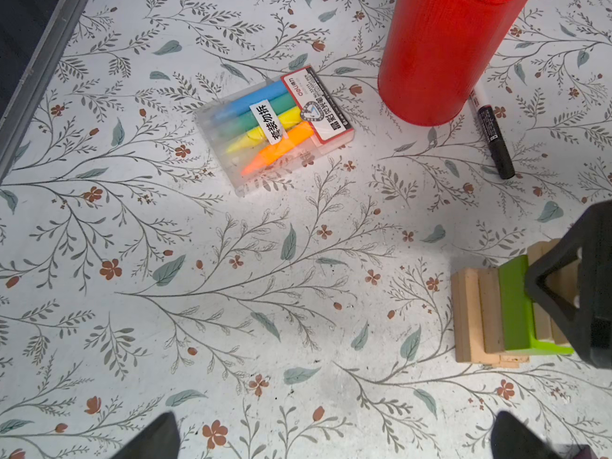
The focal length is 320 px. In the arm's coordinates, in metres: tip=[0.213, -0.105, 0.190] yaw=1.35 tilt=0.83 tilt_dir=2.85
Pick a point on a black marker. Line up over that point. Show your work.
Black marker: pixel (479, 96)
Where the gripper would land: (316, 399)
Gap right in the image ~ 0.185 m
Gap up in the image ~ 0.297 m
Image right, in the arm's axes = (cos(yaw), sin(yaw)) = (cos(1.35), sin(1.35)) = (0.219, 0.976)
Image up, in the arm's axes = (-sin(yaw), cos(yaw)) = (-0.976, 0.219)
Move = gap right * image right + gap up * image up = 0.185 * (0.219, 0.976) + 0.297 * (-0.976, 0.219) = (-0.249, 0.246) m
Target = tip + move = (0.213, -0.105) + (-0.249, 0.246) = (-0.036, 0.141) m
Length of the move = sqrt((-0.249)**2 + 0.246**2) = 0.350 m
Lined up already (within 0.02 m)? 0.350 >= 0.02, so no
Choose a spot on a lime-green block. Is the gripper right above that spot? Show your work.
Lime-green block: pixel (523, 342)
Where the gripper would land: (316, 399)
Gap right in the image ~ 0.136 m
Gap up in the image ~ 0.035 m
Image right, in the arm's axes = (cos(yaw), sin(yaw)) = (cos(1.35), sin(1.35)) = (0.219, 0.976)
Image up, in the arm's axes = (-sin(yaw), cos(yaw)) = (-0.976, 0.219)
Move = gap right * image right + gap up * image up = 0.136 * (0.219, 0.976) + 0.035 * (-0.976, 0.219) = (-0.004, 0.140) m
Target = tip + move = (0.213, -0.105) + (-0.004, 0.140) = (0.209, 0.035) m
Length of the move = sqrt((-0.004)**2 + 0.140**2) = 0.140 m
Lined up (within 0.02 m)? 0.140 >= 0.02, so no
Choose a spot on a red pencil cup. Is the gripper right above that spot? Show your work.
Red pencil cup: pixel (457, 11)
Where the gripper would land: (316, 399)
Gap right in the image ~ 0.107 m
Gap up in the image ~ 0.269 m
Image right, in the arm's axes = (cos(yaw), sin(yaw)) = (cos(1.35), sin(1.35)) = (0.219, 0.976)
Image up, in the arm's axes = (-sin(yaw), cos(yaw)) = (-0.976, 0.219)
Move = gap right * image right + gap up * image up = 0.107 * (0.219, 0.976) + 0.269 * (-0.976, 0.219) = (-0.239, 0.163) m
Target = tip + move = (0.213, -0.105) + (-0.239, 0.163) = (-0.026, 0.058) m
Length of the move = sqrt((-0.239)**2 + 0.163**2) = 0.289 m
Lined up (within 0.02 m)? 0.289 >= 0.02, so no
